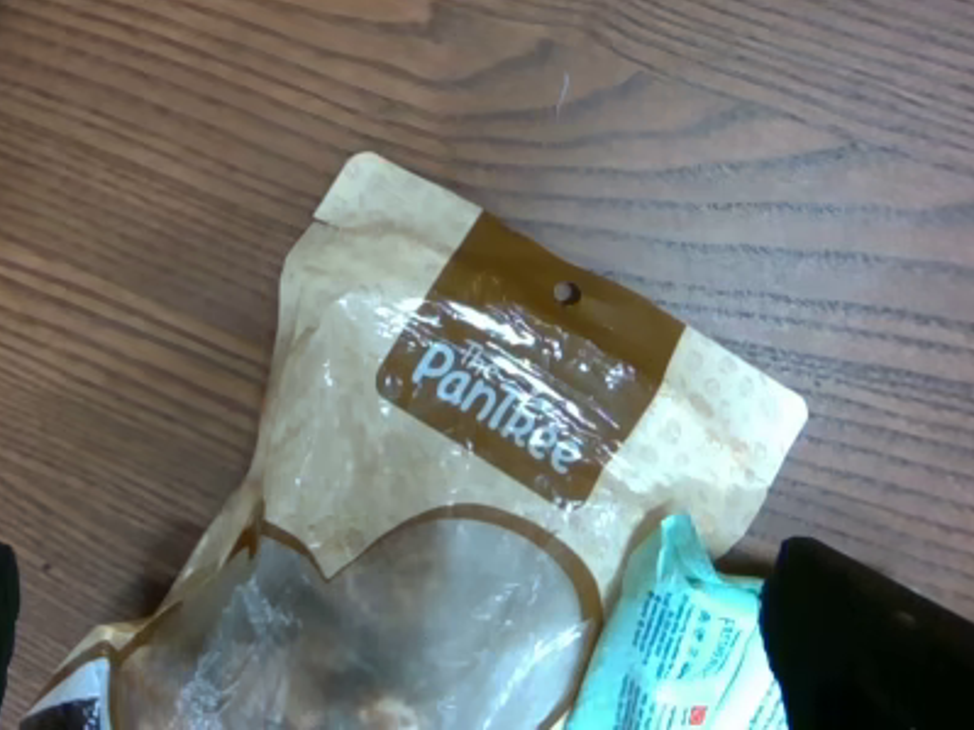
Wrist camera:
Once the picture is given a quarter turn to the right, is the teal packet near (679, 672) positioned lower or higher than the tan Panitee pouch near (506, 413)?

lower

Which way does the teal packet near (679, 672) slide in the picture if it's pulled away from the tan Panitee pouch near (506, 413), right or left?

right

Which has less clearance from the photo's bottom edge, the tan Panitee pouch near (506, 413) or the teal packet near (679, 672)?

the teal packet

